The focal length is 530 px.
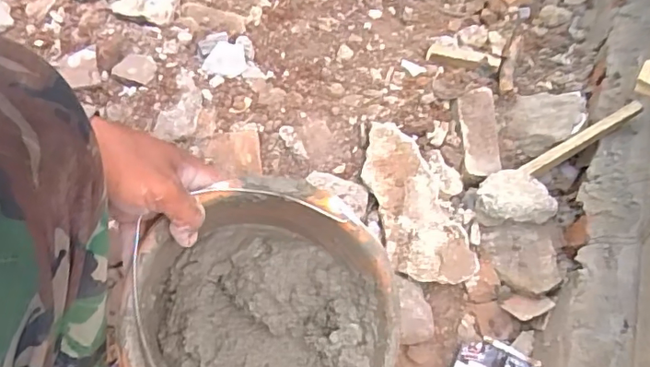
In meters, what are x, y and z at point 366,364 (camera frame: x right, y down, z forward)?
(0.041, 0.176, 0.512)

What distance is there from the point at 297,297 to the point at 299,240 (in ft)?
0.194

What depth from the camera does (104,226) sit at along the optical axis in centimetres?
35.4

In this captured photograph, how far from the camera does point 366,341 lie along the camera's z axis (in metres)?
0.517

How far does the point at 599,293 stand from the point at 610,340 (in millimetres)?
55

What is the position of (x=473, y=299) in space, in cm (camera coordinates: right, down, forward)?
(19.2, 14.9, 68.1)

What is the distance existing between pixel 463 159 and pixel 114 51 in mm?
500

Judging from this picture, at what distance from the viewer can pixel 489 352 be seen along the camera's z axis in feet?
2.052

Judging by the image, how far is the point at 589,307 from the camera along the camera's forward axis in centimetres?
62.0

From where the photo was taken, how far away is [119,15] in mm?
770

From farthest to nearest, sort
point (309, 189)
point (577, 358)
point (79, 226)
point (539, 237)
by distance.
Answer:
point (539, 237) → point (577, 358) → point (309, 189) → point (79, 226)

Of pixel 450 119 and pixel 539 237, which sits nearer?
pixel 539 237

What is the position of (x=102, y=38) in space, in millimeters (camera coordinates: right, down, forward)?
(-315, -206, 748)

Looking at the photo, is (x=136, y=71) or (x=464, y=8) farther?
(x=464, y=8)

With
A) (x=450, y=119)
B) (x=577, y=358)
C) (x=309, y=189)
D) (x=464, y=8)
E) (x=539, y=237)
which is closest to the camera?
(x=309, y=189)

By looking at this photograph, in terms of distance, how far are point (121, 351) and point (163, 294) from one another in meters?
0.131

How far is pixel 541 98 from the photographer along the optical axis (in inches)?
31.70

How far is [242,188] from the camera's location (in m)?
0.460

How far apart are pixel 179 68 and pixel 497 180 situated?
0.448 m

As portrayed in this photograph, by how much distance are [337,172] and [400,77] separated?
8.94 inches

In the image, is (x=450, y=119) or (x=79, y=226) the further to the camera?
(x=450, y=119)

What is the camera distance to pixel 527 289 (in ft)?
2.185

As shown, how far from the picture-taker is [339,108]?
77.2 centimetres
